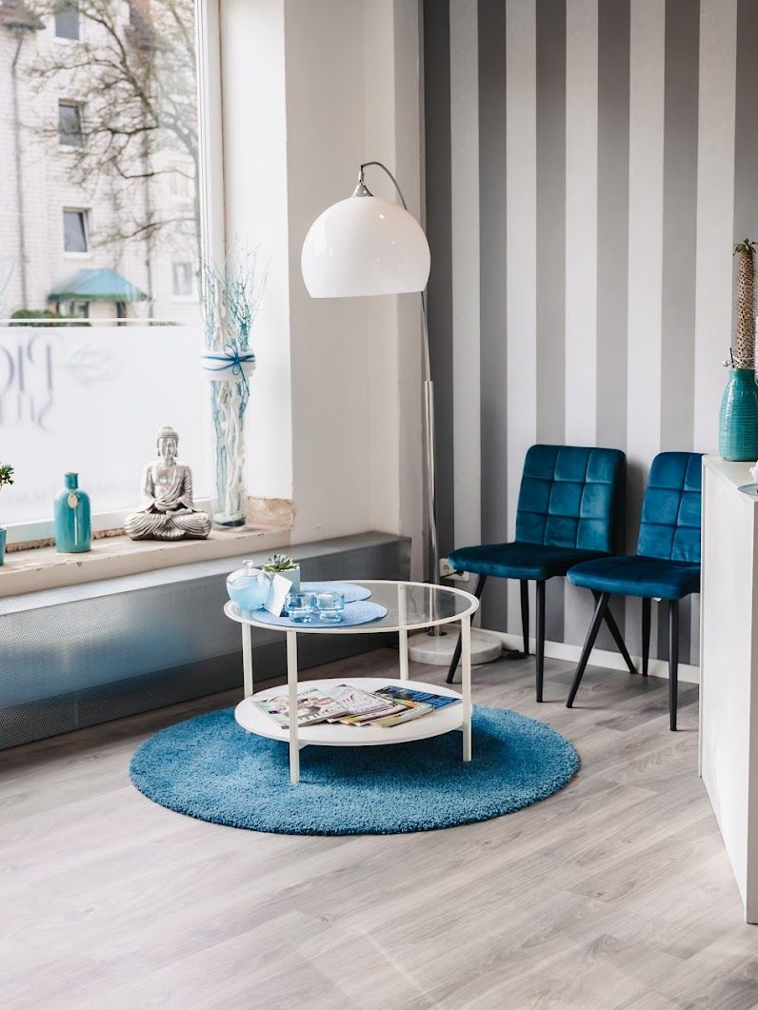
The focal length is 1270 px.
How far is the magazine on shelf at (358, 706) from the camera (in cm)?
371.9
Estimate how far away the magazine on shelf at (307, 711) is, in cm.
374.0
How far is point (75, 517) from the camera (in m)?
4.371
